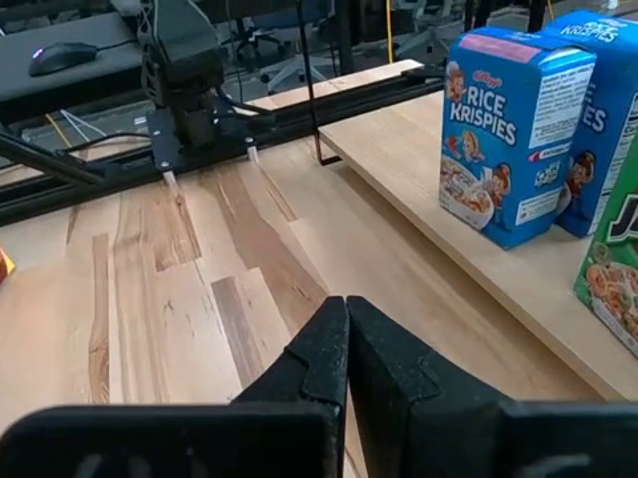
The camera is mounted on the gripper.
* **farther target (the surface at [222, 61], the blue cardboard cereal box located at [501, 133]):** surface at [222, 61]
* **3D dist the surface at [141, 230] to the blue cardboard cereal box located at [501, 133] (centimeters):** 35.7
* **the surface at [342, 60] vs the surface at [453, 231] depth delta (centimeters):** 267.0
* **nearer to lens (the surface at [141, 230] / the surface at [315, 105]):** surface at [141, 230]
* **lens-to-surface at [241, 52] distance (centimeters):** 350.0
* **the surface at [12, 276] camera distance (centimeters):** 41.1
